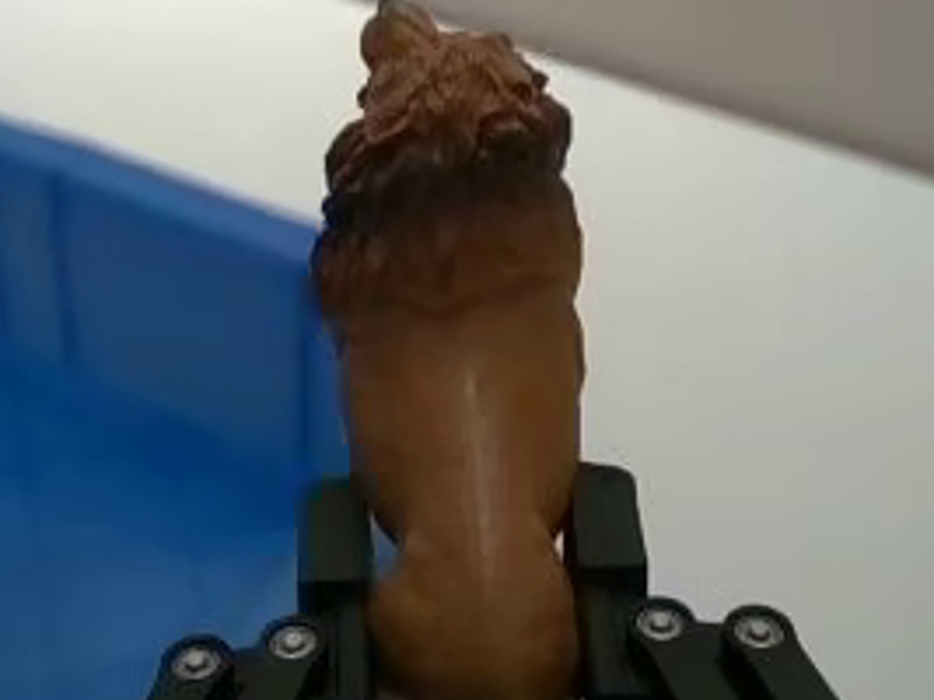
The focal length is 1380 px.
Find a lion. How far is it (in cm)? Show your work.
Pixel: (442, 341)
Endpoints: (344, 399), (578, 399)
Size in the image = 578 - 344 = 234 px
Actual size ≈ 2.8 cm
Distance from the camera = focal length * actual size / size in the image = 1380 * 2.8 / 234 = 16.5 cm
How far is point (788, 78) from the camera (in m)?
0.525
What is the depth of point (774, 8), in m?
0.515
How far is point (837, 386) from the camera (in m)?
0.411
